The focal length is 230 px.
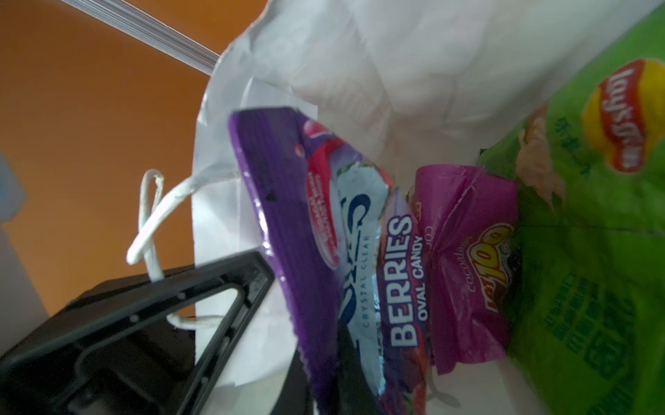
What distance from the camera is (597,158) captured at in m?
0.104

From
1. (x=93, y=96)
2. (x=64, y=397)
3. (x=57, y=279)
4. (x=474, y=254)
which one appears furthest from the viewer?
(x=93, y=96)

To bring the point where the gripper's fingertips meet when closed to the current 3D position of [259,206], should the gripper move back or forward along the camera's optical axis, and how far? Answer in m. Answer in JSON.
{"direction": "back", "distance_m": 0.038}

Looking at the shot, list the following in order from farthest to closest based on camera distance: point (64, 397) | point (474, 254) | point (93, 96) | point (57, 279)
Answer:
1. point (93, 96)
2. point (57, 279)
3. point (474, 254)
4. point (64, 397)

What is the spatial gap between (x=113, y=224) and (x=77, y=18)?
1.343ft

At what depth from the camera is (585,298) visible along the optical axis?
0.394ft

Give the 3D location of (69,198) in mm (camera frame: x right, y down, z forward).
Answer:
(-498, -4, 454)

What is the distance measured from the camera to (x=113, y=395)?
0.272 feet

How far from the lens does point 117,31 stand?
20.67 inches

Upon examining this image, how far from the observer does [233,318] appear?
0.097 meters

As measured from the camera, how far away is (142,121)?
1.773ft

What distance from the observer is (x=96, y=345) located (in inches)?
3.06

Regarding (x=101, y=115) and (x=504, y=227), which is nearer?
(x=504, y=227)

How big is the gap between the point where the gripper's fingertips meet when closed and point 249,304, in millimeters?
33

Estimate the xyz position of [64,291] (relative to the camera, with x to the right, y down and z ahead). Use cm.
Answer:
(-49.1, 16.0, 44.0)

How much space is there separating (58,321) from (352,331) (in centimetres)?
10.7

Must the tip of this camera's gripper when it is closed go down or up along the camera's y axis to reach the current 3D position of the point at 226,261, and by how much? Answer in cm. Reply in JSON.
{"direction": "up", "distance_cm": 2.8}

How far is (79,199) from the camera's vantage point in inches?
18.22

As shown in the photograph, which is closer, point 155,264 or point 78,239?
point 155,264

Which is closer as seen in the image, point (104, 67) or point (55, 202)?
point (55, 202)

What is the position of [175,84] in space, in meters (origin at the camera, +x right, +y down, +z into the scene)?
(-0.379, -0.277, 0.592)

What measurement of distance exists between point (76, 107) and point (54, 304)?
360mm

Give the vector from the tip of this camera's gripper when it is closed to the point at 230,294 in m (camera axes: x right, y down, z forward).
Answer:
(-0.038, -0.014, 0.004)

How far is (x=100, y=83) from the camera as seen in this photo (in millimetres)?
498

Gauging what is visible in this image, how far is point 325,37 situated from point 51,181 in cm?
61.8

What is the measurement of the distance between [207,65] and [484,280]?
0.754 m
